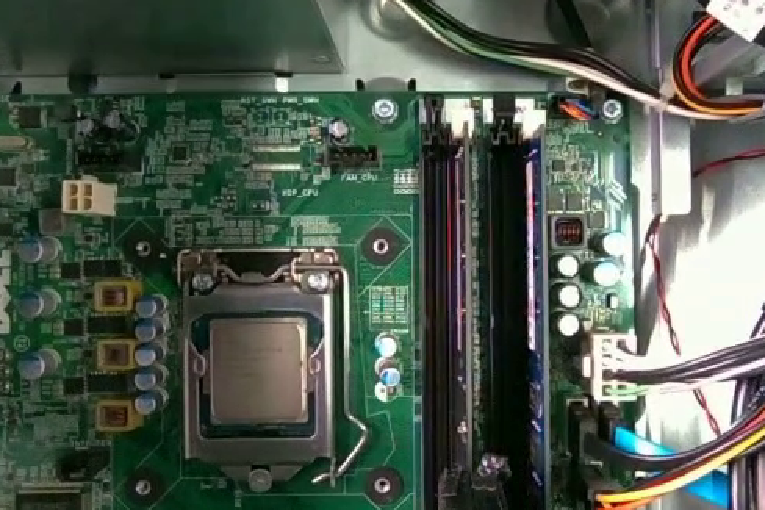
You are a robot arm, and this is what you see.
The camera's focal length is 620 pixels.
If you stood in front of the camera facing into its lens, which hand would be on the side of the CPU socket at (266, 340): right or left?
right

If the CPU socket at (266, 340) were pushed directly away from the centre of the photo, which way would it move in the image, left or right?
left

